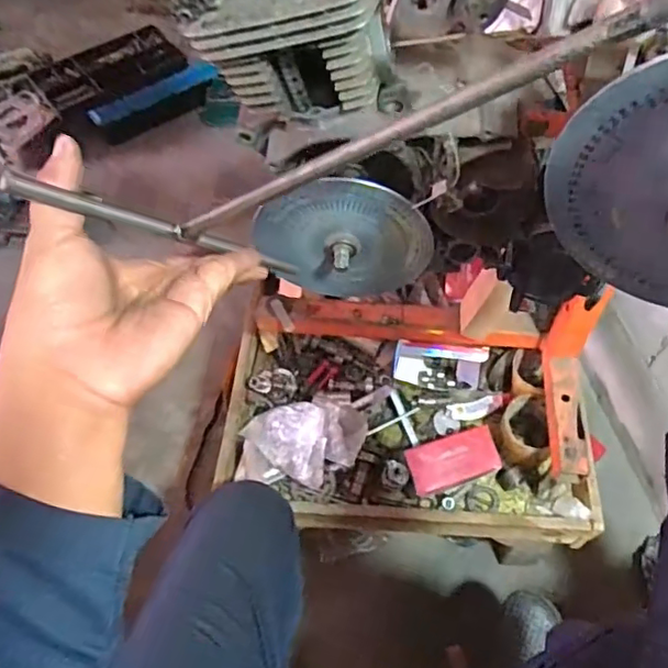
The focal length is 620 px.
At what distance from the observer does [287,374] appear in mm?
1006

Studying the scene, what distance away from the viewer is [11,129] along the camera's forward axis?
176.1 centimetres

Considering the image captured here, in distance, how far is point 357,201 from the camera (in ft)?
1.624

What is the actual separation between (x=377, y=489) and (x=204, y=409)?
496 millimetres

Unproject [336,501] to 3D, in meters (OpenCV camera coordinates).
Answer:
(0.005, 0.237, 0.883)

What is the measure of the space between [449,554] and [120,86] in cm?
152.6

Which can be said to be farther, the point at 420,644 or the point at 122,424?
the point at 420,644

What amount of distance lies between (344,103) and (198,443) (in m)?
0.910

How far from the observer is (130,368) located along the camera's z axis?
30.8 cm

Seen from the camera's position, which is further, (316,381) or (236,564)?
(316,381)

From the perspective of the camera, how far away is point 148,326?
324mm

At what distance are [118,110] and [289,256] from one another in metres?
1.475

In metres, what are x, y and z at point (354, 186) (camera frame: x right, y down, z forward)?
(0.016, -0.117, 0.483)

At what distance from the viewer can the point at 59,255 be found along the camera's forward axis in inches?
12.34

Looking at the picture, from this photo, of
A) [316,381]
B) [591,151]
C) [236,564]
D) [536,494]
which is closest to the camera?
[591,151]

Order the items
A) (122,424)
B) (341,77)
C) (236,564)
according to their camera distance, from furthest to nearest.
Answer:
1. (236,564)
2. (341,77)
3. (122,424)

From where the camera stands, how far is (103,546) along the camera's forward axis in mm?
328

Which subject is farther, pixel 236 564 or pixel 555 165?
pixel 236 564

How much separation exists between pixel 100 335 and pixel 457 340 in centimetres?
61.8

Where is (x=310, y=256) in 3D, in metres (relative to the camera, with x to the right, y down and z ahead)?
(-0.021, -0.070, 0.556)

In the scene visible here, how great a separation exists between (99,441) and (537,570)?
3.241 ft

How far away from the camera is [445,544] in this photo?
1.125 metres

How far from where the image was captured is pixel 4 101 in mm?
1750
